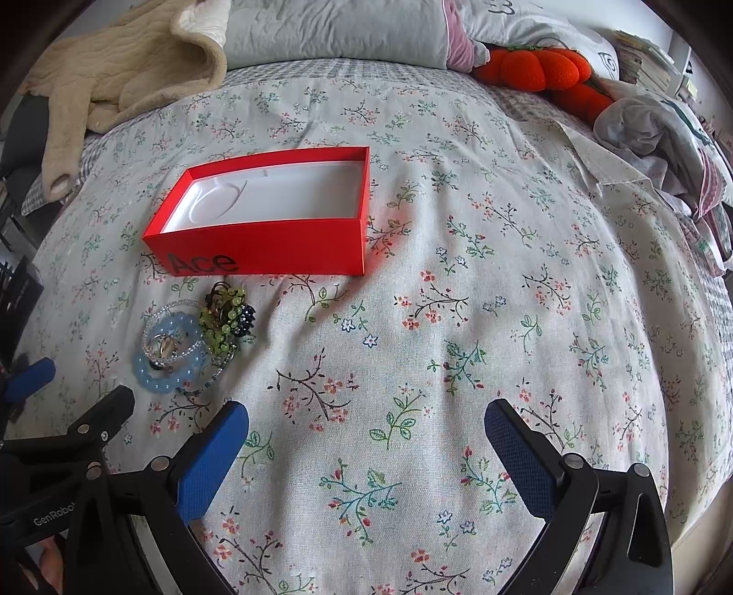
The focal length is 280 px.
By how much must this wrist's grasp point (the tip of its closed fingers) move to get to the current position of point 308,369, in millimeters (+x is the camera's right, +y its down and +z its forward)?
(-40, -6, 52)

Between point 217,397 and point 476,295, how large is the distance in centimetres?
20.6

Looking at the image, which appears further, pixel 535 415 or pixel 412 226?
pixel 412 226

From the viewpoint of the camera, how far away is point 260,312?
193mm

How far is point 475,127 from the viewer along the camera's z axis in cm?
33.2

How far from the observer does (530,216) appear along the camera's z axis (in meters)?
0.258

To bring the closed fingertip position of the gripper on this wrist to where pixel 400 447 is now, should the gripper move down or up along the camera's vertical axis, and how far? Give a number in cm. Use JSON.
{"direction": "down", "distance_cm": 3.8}

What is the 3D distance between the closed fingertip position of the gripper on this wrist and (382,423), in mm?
42

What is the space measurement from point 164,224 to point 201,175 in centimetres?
6.4

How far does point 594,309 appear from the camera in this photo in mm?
208

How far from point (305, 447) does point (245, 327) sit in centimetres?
8.9

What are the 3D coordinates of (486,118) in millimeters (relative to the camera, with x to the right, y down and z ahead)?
(193, -330, 339)

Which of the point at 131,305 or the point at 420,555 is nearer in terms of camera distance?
the point at 420,555

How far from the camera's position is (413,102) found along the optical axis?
0.337 metres

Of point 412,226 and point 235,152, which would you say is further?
point 235,152

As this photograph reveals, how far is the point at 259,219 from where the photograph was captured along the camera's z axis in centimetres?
19.0

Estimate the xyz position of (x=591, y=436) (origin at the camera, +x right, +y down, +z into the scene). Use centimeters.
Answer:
(17.5, 8.9, 15.5)

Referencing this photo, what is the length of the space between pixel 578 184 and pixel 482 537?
48.0 centimetres

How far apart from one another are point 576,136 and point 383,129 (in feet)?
1.131

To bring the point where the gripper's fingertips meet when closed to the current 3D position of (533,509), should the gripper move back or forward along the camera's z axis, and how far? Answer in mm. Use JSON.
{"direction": "back", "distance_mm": 67}

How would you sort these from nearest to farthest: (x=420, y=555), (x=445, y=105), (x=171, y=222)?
(x=420, y=555) → (x=171, y=222) → (x=445, y=105)

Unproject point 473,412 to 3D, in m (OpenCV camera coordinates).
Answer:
(0.070, 0.059, 0.171)

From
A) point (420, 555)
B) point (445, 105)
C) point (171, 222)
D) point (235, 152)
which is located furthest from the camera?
point (445, 105)

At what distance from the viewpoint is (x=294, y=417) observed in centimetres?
16.2

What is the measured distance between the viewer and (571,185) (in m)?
0.312

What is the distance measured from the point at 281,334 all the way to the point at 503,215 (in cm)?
24.4

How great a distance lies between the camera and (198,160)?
305mm
